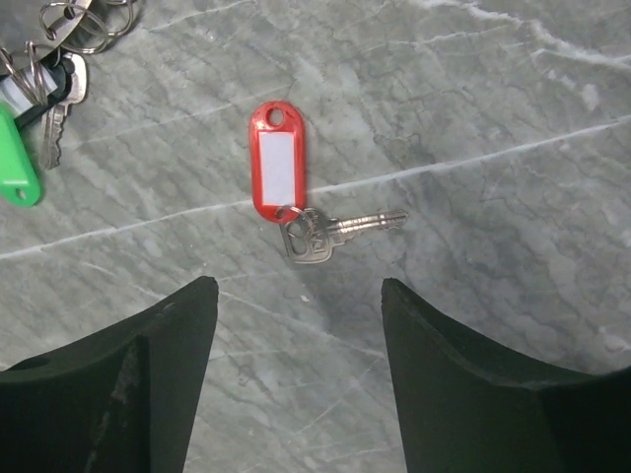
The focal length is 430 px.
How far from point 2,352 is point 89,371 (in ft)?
0.711

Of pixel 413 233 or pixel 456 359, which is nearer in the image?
pixel 456 359

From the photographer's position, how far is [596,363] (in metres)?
0.189

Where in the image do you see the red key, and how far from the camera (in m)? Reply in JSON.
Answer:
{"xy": [279, 170], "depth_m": 0.173}

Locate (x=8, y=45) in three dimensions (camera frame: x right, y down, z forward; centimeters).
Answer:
(-11.9, -7.4, 16.2)

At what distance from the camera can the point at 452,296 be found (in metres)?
0.186

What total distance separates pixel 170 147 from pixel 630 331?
0.690ft

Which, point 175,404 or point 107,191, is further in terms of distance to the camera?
point 107,191

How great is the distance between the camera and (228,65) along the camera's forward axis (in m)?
0.163

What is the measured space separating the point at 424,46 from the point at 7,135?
0.172 metres

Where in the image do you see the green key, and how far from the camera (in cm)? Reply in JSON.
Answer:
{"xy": [4, 152], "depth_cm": 18.1}

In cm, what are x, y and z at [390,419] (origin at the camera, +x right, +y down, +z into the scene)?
(3.8, 9.2, 21.4)

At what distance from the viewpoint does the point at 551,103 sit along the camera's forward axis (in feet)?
0.505

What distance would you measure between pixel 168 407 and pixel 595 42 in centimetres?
17.5

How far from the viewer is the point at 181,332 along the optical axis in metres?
0.111

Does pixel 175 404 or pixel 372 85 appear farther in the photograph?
pixel 372 85

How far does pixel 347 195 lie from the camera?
176 millimetres

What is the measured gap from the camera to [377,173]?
17.1 cm

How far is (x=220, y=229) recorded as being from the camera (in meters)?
0.189
